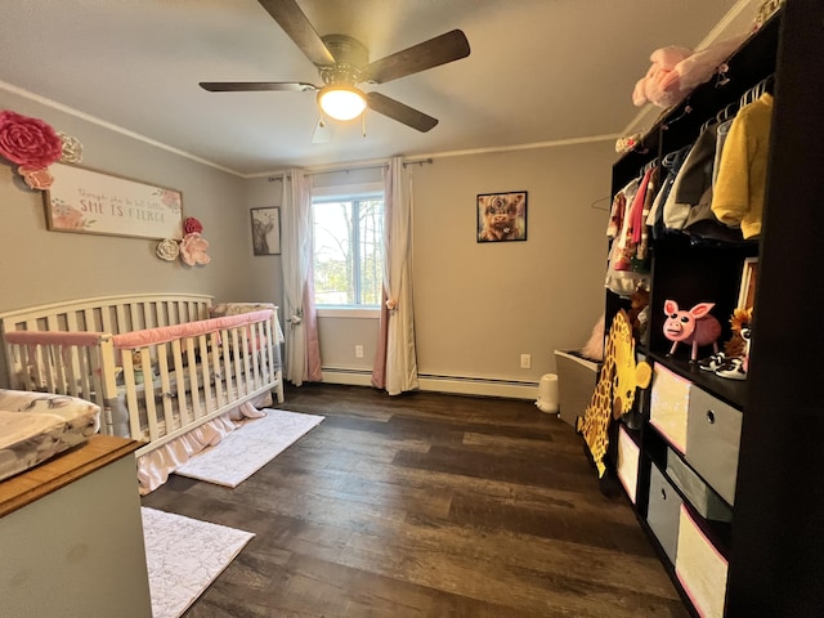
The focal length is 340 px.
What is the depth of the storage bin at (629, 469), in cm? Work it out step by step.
Edges: (621, 425), (635, 504)
True span ≈ 38.1 cm
Apparent span = √((635 - 621)² + (504 - 425)²) = 80 px
Depth = focal length × true span / apparent span = 340 × 38.1 / 80 = 161.9 cm
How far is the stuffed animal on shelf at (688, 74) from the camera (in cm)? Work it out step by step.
Edges: (641, 107), (734, 37)
True span ≈ 39.4 cm
Apparent span = √((734 - 641)² + (107 - 37)²) = 116 px
Depth = focal length × true span / apparent span = 340 × 39.4 / 116 = 115.5 cm
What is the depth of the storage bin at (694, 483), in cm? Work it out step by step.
Edges: (666, 456), (730, 521)
True span ≈ 29.8 cm
Apparent span = √((730 - 666)² + (521 - 456)²) = 91 px
Depth = focal length × true span / apparent span = 340 × 29.8 / 91 = 111.3 cm
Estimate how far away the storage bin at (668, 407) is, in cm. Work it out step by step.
Edges: (655, 361), (685, 453)
True span ≈ 36.0 cm
Apparent span = √((685 - 655)² + (453 - 361)²) = 97 px
Depth = focal length × true span / apparent span = 340 × 36.0 / 97 = 126.2 cm
